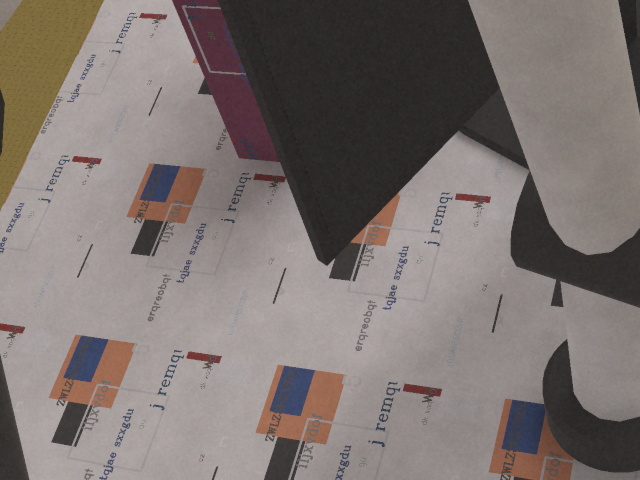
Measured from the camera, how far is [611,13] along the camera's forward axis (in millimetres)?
464

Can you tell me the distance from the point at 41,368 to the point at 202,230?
15.2 centimetres

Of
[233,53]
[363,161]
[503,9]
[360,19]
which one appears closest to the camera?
[503,9]

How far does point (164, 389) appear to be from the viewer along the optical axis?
88.1 centimetres

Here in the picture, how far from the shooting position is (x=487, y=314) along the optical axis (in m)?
0.86

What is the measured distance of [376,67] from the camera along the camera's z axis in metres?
0.71

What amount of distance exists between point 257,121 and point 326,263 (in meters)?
0.20

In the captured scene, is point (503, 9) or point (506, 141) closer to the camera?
point (503, 9)

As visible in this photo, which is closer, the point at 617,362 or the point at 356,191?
the point at 617,362

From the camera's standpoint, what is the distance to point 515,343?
843mm

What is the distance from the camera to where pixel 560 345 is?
0.80 metres

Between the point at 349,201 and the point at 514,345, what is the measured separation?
167 millimetres

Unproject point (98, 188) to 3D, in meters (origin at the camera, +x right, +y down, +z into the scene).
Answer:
(-0.170, -0.040, 0.999)

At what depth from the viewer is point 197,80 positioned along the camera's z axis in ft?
3.42

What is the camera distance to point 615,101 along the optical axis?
1.657 feet

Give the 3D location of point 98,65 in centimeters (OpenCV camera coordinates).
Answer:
(-18.4, -14.5, 107.8)

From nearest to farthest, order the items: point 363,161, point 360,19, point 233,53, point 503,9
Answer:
point 503,9 → point 360,19 → point 363,161 → point 233,53

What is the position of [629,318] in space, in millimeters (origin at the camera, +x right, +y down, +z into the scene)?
(159, 40, 669)

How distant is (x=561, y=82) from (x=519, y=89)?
0.02 meters

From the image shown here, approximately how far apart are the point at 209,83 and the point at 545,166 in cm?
41.6

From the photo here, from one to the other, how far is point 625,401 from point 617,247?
0.16 meters

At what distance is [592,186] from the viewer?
551 mm

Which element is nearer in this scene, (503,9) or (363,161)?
(503,9)
